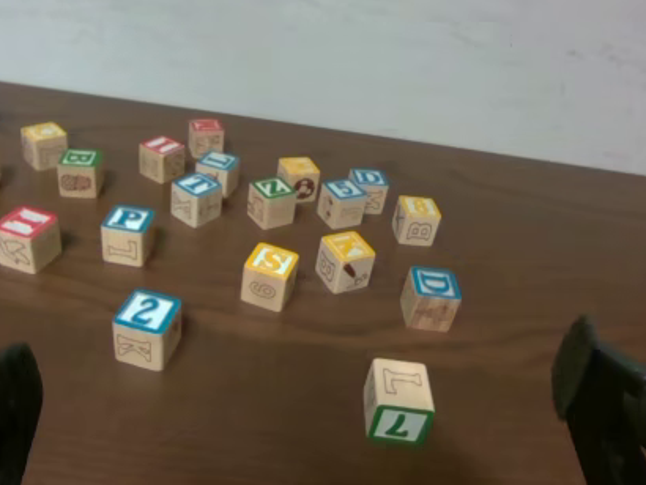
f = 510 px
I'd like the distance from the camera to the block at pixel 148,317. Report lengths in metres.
0.283 metres
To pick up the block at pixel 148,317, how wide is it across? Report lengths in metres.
0.039 metres
